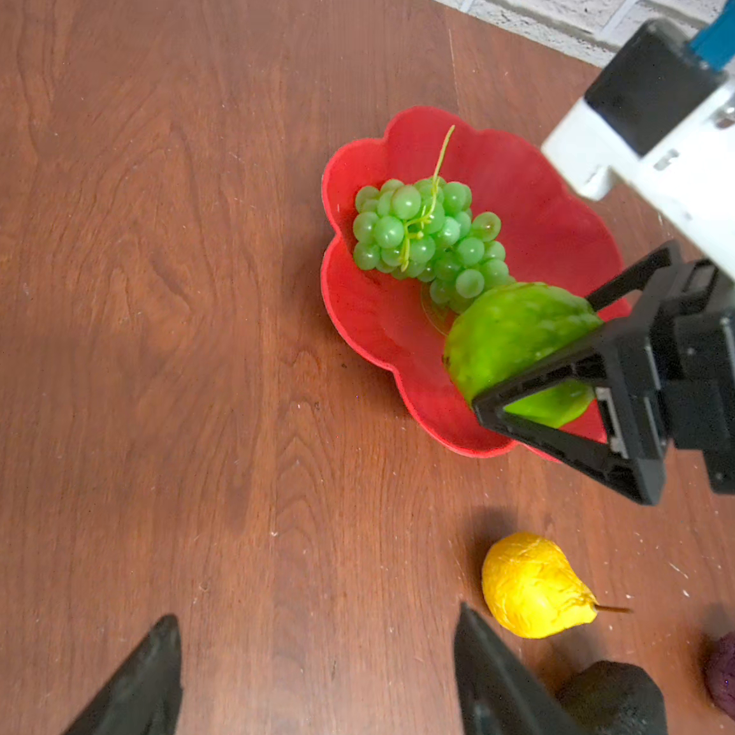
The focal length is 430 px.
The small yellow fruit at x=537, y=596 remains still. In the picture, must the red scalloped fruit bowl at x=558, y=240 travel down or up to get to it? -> down
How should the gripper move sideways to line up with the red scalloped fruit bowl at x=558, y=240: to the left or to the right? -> right
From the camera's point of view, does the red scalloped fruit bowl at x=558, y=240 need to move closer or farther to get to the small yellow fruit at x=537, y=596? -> closer
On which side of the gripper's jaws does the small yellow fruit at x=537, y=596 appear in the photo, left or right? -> right
